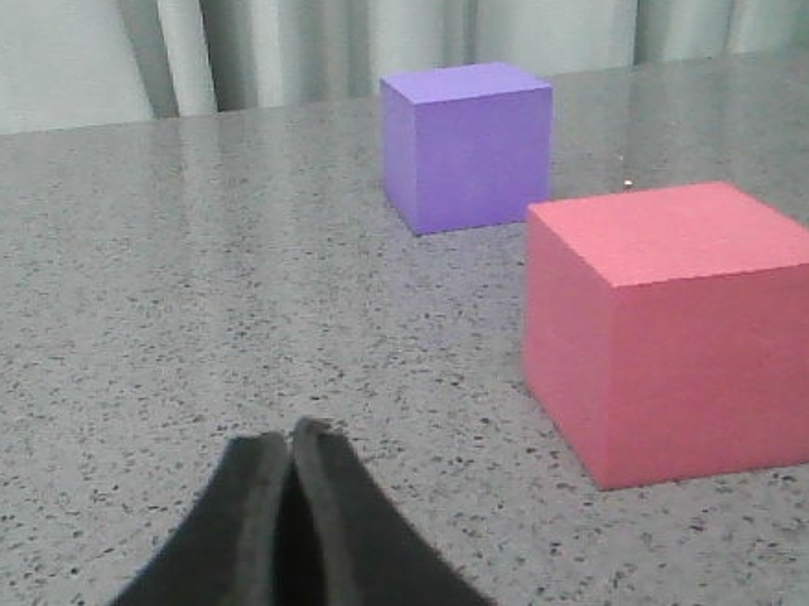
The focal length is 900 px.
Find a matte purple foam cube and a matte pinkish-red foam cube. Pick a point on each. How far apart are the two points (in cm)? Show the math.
Matte purple foam cube: at (465, 131), depth ≈ 38.4 cm
Matte pinkish-red foam cube: at (686, 308), depth ≈ 21.5 cm
Offset across the image ≈ 7.3 cm
Depth offset = 38.4 − 21.5 = 16.9 cm
Distance = √(offset across the image² + depth offset²) = √(7.3² + 16.9²) = 18.4 cm
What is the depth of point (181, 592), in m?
0.078
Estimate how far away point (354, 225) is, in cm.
41.9
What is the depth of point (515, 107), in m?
0.382
